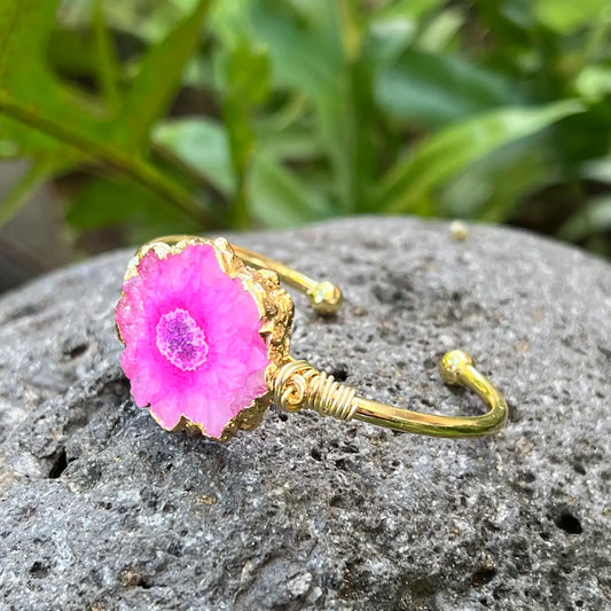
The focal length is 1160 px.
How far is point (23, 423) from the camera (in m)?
0.187
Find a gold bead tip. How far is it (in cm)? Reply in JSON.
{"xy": [454, 366], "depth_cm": 19.0}
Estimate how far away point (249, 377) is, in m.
0.176
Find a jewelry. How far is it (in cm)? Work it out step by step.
Location: (243, 346)
Edges: (119, 302), (498, 429)
Size in the image = √((498 - 119)² + (429 - 302)²) = 400 px
Real size ≈ 6.2 cm
Depth = focal length × real size / size in the image = 1160 × 6.2 / 400 = 18.0 cm
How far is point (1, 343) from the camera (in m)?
0.210
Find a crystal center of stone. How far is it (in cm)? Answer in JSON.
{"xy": [181, 341], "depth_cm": 18.0}
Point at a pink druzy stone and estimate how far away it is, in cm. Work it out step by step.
Location: (192, 341)
Edges: (166, 256), (217, 437)
Size in the image = √((217 - 166)² + (437 - 256)²) = 188 px
Real size ≈ 2.9 cm
Depth = focal length × real size / size in the image = 1160 × 2.9 / 188 = 17.9 cm
